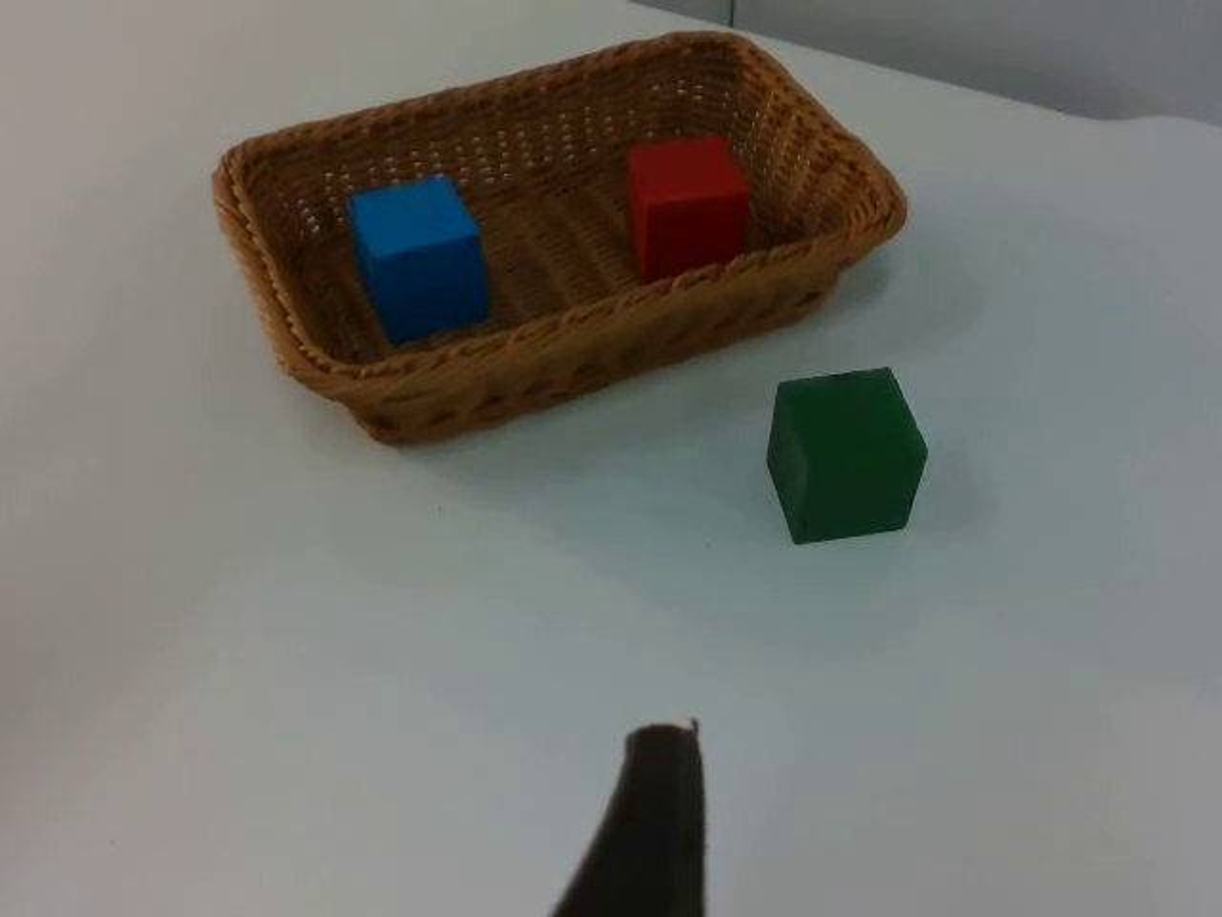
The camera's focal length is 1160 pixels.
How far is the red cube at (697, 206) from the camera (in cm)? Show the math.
Actual span ≈ 5.6 cm
Opposite edges: (629, 214), (746, 202)
Span in the image = √((746 - 629)² + (214 - 202)²) = 118 px
Depth = focal length · actual span / span in the image = 1160 · 5.6 / 118 = 55.1 cm
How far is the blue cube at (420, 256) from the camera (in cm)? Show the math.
Actual span ≈ 6.8 cm
Opposite edges: (403, 185), (440, 332)
Span in the image = √((440 - 403)² + (332 - 185)²) = 152 px
Depth = focal length · actual span / span in the image = 1160 · 6.8 / 152 = 51.9 cm
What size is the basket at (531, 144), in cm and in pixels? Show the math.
Actual span ≈ 28.7 cm
Opposite edges: (260, 311), (865, 148)
Span in the image = √((865 - 260)² + (311 - 148)²) = 627 px
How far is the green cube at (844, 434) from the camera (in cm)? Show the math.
Actual span ≈ 6.7 cm
Opposite edges: (836, 374), (858, 535)
Span in the image = √((858 - 836)² + (535 - 374)²) = 162 px
Depth = focal length · actual span / span in the image = 1160 · 6.7 / 162 = 48.0 cm
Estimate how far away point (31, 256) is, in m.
0.608
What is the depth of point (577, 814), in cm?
40.9
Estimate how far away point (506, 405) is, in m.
0.518
